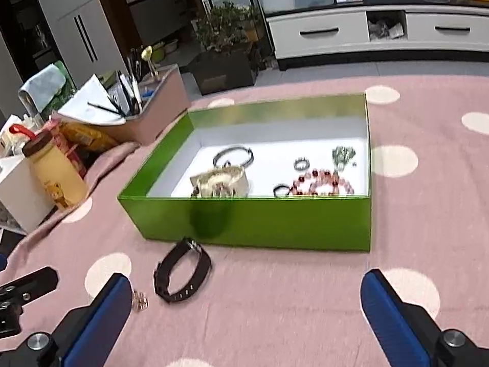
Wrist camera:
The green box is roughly 30 centimetres across.
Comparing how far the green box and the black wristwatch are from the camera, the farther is the black wristwatch.
